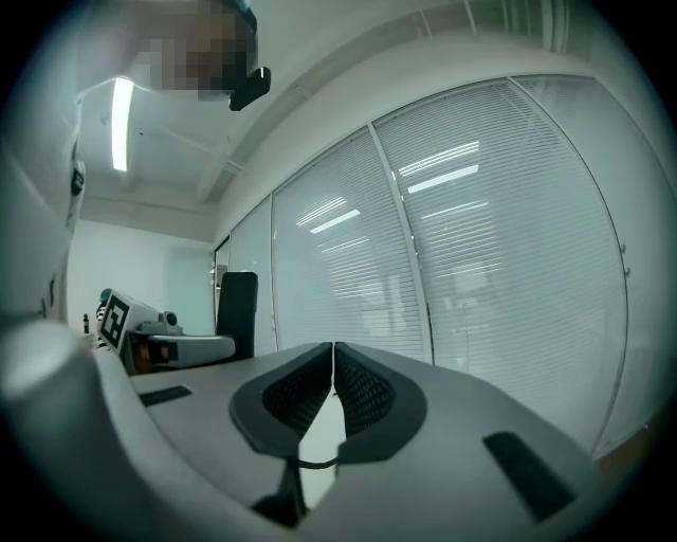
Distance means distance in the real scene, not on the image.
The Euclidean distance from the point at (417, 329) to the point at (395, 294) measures one hundred ninety-two millimetres.
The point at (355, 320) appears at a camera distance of eight hundred thirty-one millimetres.
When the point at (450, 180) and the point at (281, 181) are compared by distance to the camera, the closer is the point at (450, 180).
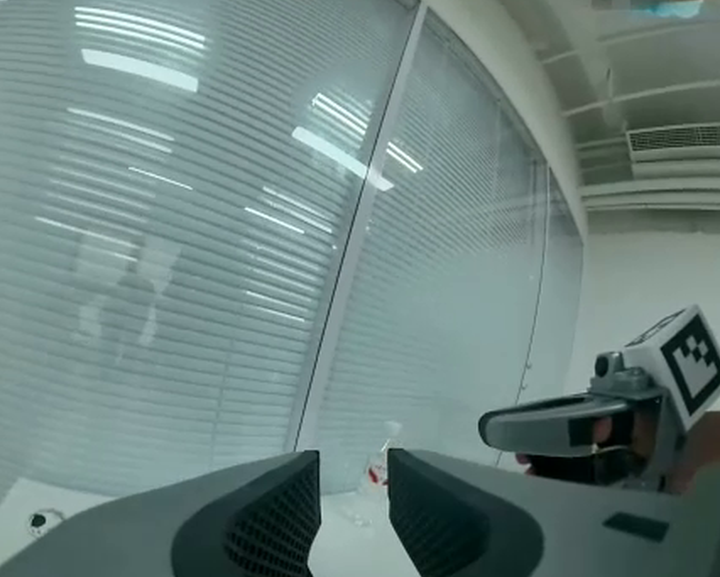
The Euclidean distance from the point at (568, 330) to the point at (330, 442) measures one thousand eight hundred ninety-five millimetres.
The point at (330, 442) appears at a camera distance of five hundred seventeen millimetres.
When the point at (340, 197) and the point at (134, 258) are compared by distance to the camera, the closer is the point at (134, 258).
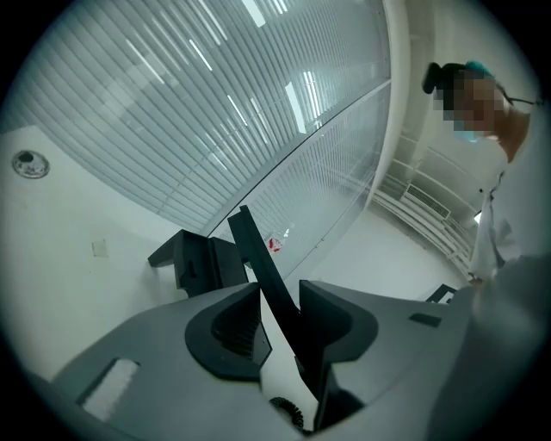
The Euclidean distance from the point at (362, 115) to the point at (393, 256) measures two thousand four hundred seventy millimetres.
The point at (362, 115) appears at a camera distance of five hundred ninety-three millimetres.
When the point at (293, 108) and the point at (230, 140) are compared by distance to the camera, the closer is the point at (230, 140).
